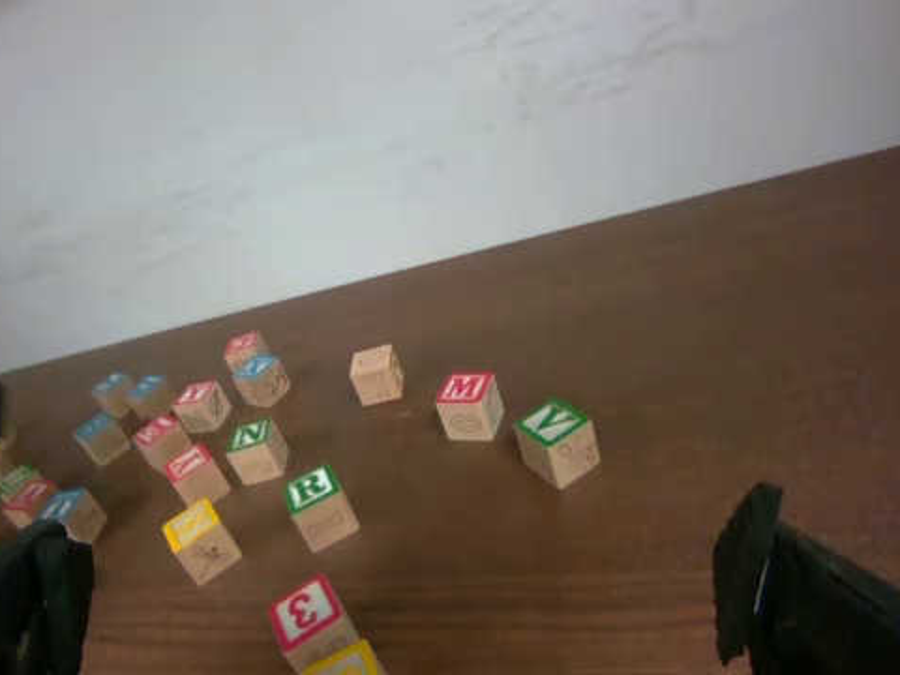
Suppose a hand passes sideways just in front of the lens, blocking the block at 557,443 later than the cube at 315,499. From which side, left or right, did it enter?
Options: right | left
left
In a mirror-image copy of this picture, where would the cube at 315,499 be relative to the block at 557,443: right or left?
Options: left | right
right
